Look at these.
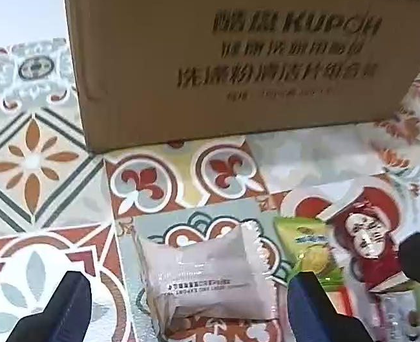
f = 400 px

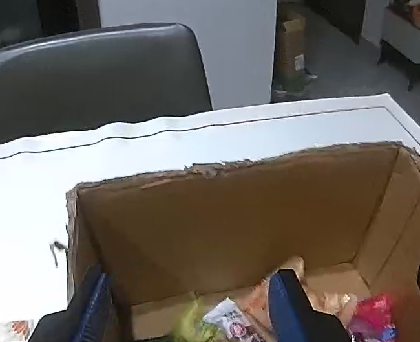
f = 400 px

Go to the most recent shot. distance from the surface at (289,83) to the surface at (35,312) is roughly 1.355 m
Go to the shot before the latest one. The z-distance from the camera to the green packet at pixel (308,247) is 0.197 m.
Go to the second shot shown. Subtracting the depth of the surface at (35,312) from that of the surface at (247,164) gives -0.078 m.
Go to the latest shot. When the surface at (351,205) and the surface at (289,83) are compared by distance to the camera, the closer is the surface at (351,205).
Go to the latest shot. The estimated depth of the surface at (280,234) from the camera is 0.297 m.
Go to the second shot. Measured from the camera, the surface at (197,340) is 0.281 m away.
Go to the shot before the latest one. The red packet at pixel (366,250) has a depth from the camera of 0.197 m.
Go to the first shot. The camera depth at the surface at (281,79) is 0.223 m.
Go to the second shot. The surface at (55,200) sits 0.433 m from the camera.
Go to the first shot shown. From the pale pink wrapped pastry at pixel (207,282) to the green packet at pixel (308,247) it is 0.060 m.
